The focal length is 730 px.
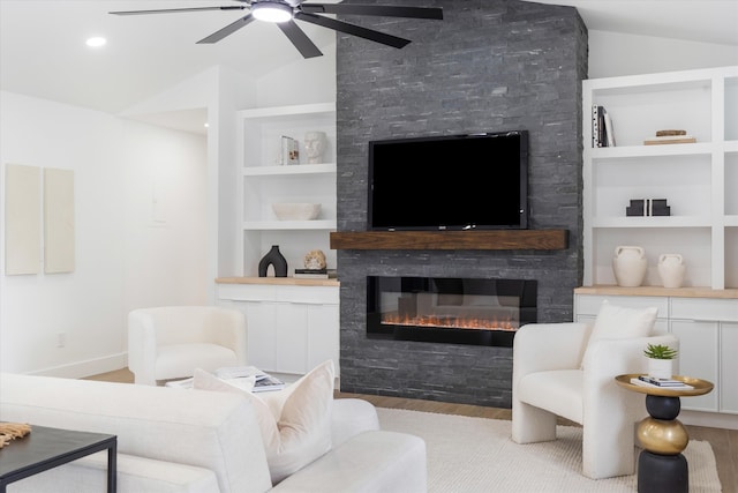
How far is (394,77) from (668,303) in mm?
2490

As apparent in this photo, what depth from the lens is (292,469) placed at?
194 cm

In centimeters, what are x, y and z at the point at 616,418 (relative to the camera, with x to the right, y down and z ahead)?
(121, 84, 356)

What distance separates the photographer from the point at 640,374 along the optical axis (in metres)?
3.58

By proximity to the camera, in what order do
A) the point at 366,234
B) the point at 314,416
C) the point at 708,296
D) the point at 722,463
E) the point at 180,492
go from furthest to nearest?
the point at 366,234 > the point at 708,296 > the point at 722,463 > the point at 314,416 > the point at 180,492

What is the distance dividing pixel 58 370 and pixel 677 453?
189 inches

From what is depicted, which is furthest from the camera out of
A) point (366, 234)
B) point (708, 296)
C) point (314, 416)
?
point (366, 234)

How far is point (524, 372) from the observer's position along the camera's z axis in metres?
4.11

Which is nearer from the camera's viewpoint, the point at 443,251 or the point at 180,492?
the point at 180,492

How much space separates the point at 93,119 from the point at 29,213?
3.58 feet

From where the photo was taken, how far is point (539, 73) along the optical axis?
16.4 ft

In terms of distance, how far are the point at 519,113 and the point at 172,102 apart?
3095mm

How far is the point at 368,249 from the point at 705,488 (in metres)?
2.86

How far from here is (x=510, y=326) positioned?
5.17 m

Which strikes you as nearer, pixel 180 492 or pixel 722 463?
pixel 180 492

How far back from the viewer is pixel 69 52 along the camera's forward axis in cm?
527

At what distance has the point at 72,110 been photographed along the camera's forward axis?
6.15m

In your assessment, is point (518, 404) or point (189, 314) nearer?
point (518, 404)

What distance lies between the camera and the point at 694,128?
505cm

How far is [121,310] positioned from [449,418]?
345 cm

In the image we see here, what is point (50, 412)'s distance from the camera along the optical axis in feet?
6.29

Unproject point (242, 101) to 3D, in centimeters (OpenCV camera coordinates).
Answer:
(-112, -129, 647)

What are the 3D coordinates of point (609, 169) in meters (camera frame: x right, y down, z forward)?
(1.73, -0.56, 5.25)
